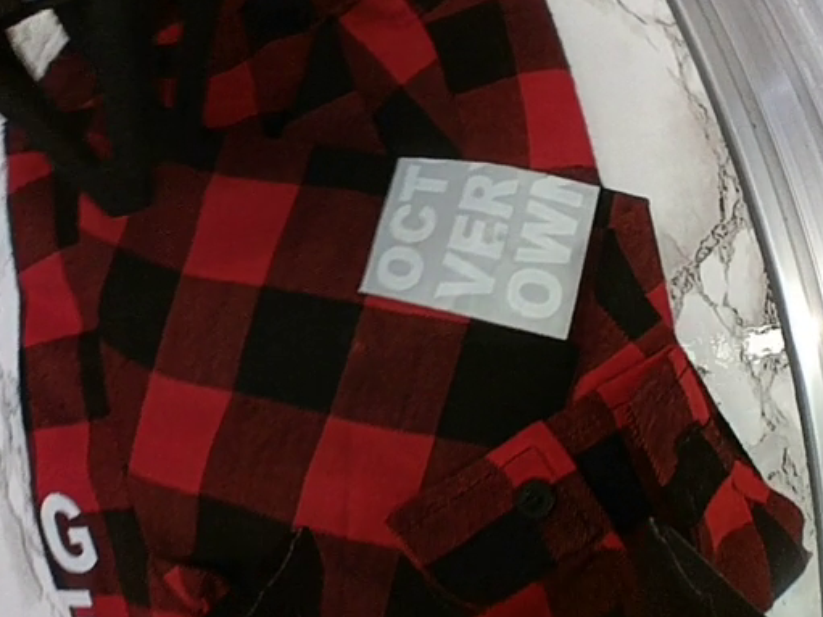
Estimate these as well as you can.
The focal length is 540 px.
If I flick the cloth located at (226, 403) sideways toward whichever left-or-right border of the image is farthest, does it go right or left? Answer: right
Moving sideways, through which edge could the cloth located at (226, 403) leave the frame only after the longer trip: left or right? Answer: right
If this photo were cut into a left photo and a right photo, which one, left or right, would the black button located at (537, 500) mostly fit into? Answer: right
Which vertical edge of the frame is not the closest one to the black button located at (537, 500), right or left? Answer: left
